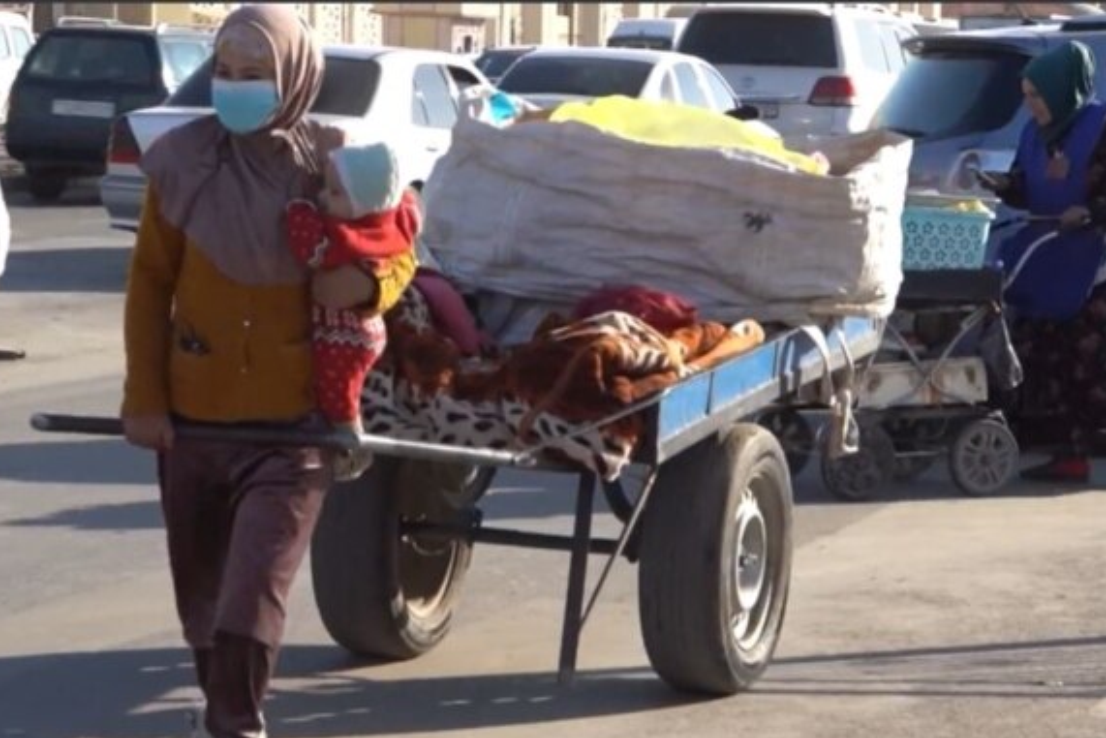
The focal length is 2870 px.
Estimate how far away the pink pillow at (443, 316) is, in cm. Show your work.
Edge pixels: (425, 267), (472, 355)
Actual span ≈ 27.2 cm
Span in the image = √((472 - 425)² + (355 - 267)²) = 100 px
Depth = focal length × actual span / span in the image = 2870 × 27.2 / 100 = 780.6 cm
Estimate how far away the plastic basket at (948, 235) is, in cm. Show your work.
Edge pixels: (902, 234), (989, 234)
Actual span ≈ 34.4 cm
Span in the image = 989 - 902 = 87 px
Depth = focal length × actual span / span in the image = 2870 × 34.4 / 87 = 1134.8 cm
